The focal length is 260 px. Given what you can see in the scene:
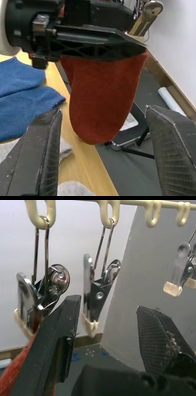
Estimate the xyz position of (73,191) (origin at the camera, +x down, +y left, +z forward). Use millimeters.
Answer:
(114, 30, 313)

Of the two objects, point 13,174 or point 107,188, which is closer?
point 13,174

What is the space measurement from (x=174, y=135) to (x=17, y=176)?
0.046 m

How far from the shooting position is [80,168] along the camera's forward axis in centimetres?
34.2

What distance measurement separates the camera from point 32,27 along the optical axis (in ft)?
0.632

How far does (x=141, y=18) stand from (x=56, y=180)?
183 mm

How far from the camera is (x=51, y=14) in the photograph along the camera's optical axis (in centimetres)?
19.4

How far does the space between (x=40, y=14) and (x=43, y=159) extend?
0.152 m

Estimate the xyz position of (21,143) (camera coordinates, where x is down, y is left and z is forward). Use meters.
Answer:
(0.013, 0.022, 0.074)

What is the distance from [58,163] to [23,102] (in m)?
0.349

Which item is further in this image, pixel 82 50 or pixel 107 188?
pixel 107 188

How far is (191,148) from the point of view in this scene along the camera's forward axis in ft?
0.229

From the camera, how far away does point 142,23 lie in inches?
9.05

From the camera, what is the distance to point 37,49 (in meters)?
0.207

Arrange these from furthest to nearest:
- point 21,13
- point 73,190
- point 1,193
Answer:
point 73,190 > point 21,13 > point 1,193

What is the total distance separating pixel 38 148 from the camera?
0.071m

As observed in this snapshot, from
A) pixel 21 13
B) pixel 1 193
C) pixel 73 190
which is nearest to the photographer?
pixel 1 193

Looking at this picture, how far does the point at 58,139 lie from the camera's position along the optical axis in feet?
0.295

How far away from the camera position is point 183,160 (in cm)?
7.1

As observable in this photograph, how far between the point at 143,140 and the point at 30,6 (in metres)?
0.994

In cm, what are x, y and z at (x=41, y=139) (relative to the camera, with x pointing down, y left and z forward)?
(1.2, 1.7, 7.4)

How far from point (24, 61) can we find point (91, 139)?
0.235 metres
